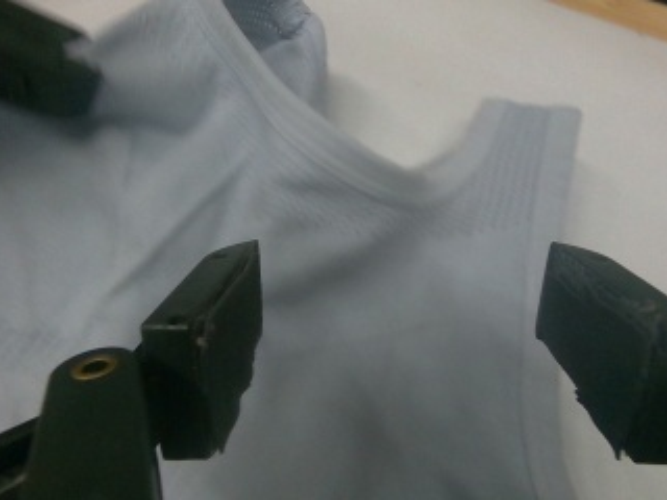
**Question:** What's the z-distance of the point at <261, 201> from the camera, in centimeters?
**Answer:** 17.5 cm

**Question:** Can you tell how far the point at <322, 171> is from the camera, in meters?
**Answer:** 0.172 m

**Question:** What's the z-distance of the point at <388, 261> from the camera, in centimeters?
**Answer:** 17.6 cm

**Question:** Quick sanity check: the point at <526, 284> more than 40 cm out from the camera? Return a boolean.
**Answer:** False

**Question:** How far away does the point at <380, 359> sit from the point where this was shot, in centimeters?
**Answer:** 16.3 cm

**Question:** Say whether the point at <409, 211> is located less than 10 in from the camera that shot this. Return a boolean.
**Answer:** True

